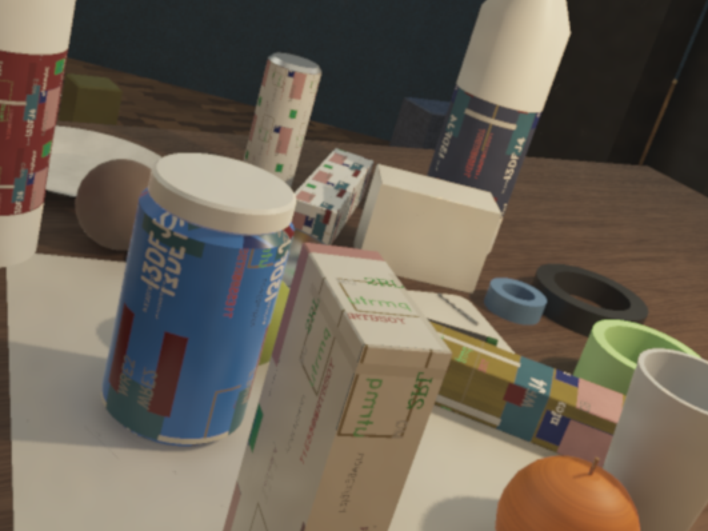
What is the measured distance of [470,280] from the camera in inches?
33.29

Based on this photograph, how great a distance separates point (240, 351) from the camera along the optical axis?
20.15 inches

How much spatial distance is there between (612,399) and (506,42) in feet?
1.210

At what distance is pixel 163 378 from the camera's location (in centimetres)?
50.4

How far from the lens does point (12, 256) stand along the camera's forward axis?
662 millimetres

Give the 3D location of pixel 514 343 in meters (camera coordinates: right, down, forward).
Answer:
(0.134, 0.065, 0.779)

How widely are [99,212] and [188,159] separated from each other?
0.201 metres

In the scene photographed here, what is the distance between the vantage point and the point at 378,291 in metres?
0.382

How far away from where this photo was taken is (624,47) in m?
2.043

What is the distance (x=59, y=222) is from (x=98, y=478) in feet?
1.044

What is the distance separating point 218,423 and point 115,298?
0.177 metres

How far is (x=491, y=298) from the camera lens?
2.714 feet

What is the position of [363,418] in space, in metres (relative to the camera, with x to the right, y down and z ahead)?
(0.004, 0.058, 0.352)

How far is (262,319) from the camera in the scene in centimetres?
51.5

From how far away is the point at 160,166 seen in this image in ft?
1.626

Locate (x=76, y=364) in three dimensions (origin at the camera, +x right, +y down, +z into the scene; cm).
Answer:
(-17.1, 6.1, 57.5)
